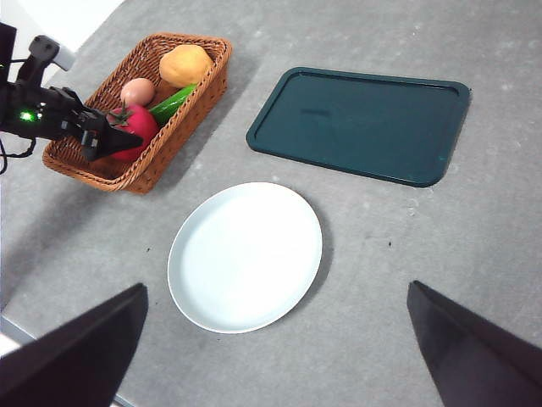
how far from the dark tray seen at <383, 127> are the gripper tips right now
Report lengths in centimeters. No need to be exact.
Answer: 41 centimeters
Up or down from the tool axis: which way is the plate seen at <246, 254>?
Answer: down
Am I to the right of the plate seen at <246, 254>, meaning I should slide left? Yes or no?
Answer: yes
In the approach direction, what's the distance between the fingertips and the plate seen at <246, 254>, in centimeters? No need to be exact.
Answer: 29 centimeters
